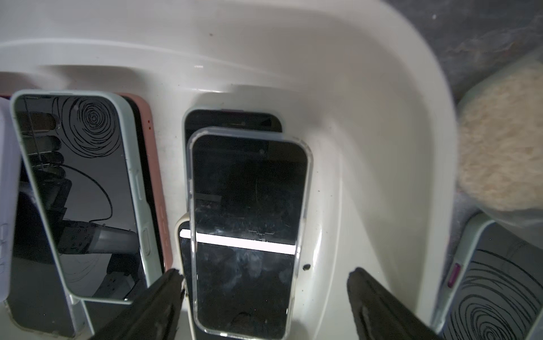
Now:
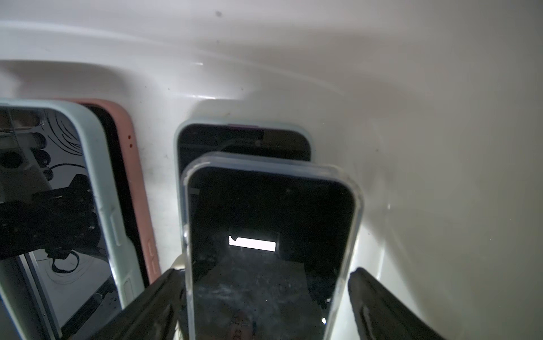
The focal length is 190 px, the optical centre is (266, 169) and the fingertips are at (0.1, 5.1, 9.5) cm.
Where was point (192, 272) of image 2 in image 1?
[194, 217]
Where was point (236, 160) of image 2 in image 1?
[227, 130]
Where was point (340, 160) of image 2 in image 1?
[301, 135]
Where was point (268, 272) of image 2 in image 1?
[249, 215]
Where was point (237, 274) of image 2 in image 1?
[228, 218]
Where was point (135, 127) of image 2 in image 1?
[152, 114]
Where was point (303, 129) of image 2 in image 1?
[275, 113]
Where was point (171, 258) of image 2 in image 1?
[178, 218]
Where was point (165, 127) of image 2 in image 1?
[175, 115]
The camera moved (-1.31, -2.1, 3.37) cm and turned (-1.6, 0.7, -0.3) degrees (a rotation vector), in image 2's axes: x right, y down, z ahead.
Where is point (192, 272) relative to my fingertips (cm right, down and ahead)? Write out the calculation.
Match in image 1: (194, 217)
Lens distortion: small
With the camera's turn undone = (194, 217) rotated by (1.6, -0.7, 0.3) degrees = (192, 211)
Parallax in y = 211 - 272 = -61 px
Pixels from centre = 211 - 169 = 42 px
Depth = (focal length * move down - pixels from centre * move ahead) / parallax = (190 * (-2.1) - 42 * 3.37) / (-61) = (-399 - 141.54) / (-61) = -540.54 / (-61) = 8.9 cm
Right of the camera ~ -3.4 cm
Down from the camera ~ 4.5 cm
From the fingertips = (right, down, depth) - fingertips = (-3.4, 4.5, 8.9) - (0.1, 5.1, 9.5) = (-3.5, -0.6, -0.6) cm
If I closed now, would that point be between the fingertips? maybe
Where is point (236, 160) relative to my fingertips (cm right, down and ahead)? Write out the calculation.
Match in image 1: (227, 130)
Lens distortion: small, but non-square pixels can throw off triangulation
Depth by eye ~ 7.7 cm
Right of the camera = (x - centre x) * depth / focal length = (236 - 266) * 7.7 / 190 = -1.2 cm
Down from the camera = (y - centre y) * depth / focal length = (160 - 169) * 7.7 / 190 = -0.4 cm
From the fingertips = (right, down, depth) - fingertips = (-1.2, -0.4, 7.7) - (0.1, 5.1, 9.5) = (-1.3, -5.5, -1.8) cm
If I closed now, would that point be between the fingertips? no
